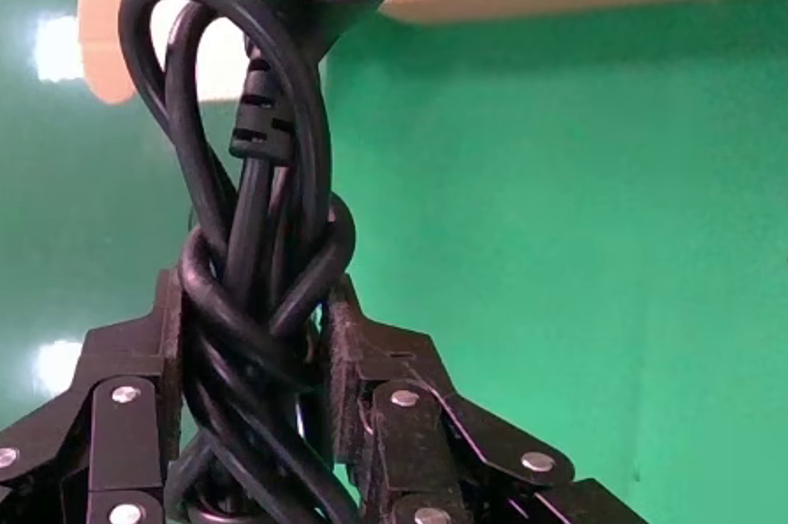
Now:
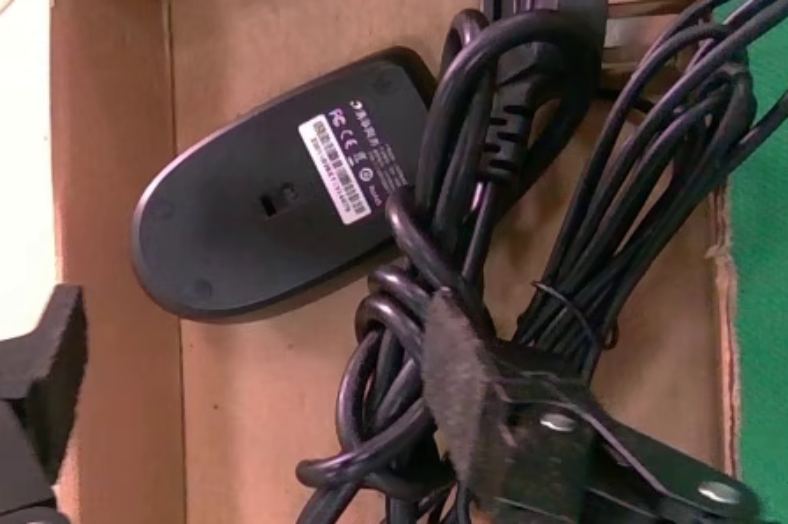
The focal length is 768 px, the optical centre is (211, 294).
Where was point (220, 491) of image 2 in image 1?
out of view
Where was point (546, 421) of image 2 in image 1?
on the gripper
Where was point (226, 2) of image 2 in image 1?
out of view
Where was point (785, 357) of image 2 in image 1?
out of view
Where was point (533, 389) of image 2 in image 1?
on the gripper
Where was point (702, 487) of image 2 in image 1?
on the gripper
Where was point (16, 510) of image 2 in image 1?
on the gripper
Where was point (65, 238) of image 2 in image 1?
out of view
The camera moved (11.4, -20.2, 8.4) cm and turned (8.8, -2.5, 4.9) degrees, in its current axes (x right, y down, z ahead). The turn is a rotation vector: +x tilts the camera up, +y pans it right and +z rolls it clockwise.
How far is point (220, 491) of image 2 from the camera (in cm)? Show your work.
Same point in image 1: out of view, so can't triangulate
Estimated depth ≈ 27.9 cm
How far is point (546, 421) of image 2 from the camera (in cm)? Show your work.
Same point in image 1: it moves with the camera, so can't triangulate
Estimated depth ≈ 11.8 cm
